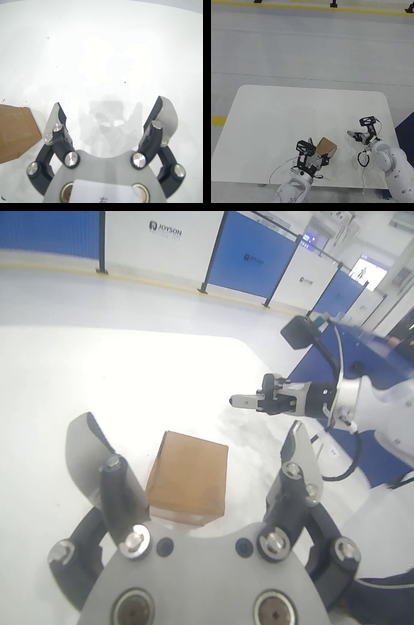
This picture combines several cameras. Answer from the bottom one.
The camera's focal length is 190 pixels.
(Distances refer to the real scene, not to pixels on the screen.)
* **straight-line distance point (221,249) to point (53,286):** 2.24m
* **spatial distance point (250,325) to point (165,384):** 2.83m
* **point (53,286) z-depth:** 1.77m
